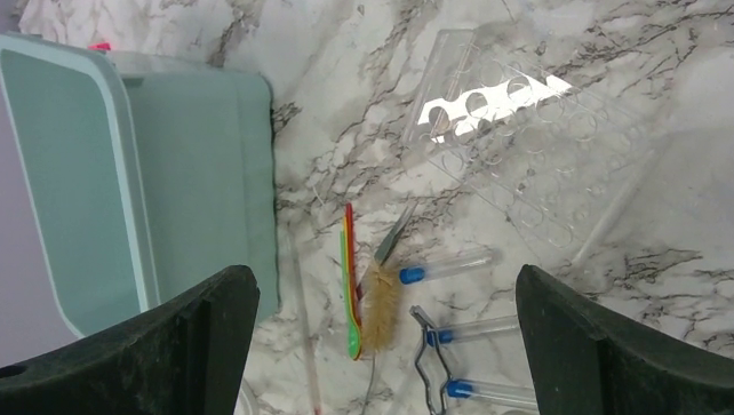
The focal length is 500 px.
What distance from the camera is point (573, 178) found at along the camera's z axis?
281mm

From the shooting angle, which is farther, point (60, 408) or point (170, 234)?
point (170, 234)

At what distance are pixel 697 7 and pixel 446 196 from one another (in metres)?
0.18

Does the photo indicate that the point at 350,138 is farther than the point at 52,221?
No

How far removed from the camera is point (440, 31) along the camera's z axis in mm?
313

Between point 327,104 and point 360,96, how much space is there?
37 millimetres

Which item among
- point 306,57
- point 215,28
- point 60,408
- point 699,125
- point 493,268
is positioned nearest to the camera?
point 60,408

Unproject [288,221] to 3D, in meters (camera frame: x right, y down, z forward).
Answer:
(-0.073, 0.013, 0.476)

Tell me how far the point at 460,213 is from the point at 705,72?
16.7cm

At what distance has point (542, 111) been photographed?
28.3 cm

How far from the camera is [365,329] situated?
41.5 centimetres

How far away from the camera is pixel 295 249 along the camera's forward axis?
48.0cm

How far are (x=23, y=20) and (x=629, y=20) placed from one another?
0.86 m

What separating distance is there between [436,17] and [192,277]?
0.28 m

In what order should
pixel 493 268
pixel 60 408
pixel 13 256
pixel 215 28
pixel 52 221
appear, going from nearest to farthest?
pixel 60 408
pixel 493 268
pixel 215 28
pixel 52 221
pixel 13 256

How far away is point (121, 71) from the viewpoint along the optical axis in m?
0.34

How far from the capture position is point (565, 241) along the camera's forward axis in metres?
0.30

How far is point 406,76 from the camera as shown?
0.34 metres

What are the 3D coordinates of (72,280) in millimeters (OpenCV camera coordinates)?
(-305, 76, 534)

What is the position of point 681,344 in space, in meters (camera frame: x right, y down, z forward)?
(0.055, 0.024, 0.082)

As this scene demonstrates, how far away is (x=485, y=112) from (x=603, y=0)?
9.0cm

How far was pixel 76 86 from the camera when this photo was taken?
0.48 meters

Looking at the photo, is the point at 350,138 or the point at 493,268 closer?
the point at 493,268
